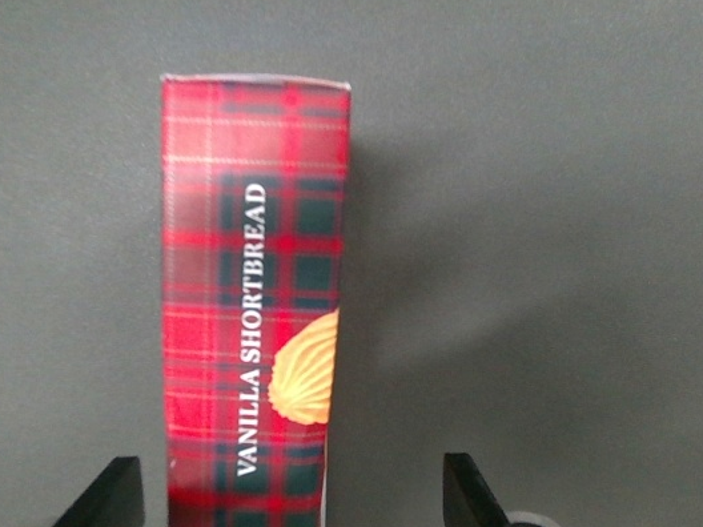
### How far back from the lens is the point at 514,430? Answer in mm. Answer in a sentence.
It's about 228 millimetres away.

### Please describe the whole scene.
A red and dark green tartan box labelled "VANILLA SHORTBREAD" lies on a plain grey surface, with a picture of a ridged golden biscuit on it. Two dark gripper fingers show at the bottom edge, and soft shadows fall to the right of the box.

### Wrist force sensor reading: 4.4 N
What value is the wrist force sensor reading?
The wrist force sensor reads 4.4 N.

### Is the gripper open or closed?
The gripper is open, with its two dark fingers well apart.

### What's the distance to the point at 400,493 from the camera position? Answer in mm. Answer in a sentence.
It's about 229 millimetres away.

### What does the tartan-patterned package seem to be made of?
It seems to be made of thin printed cardboard.

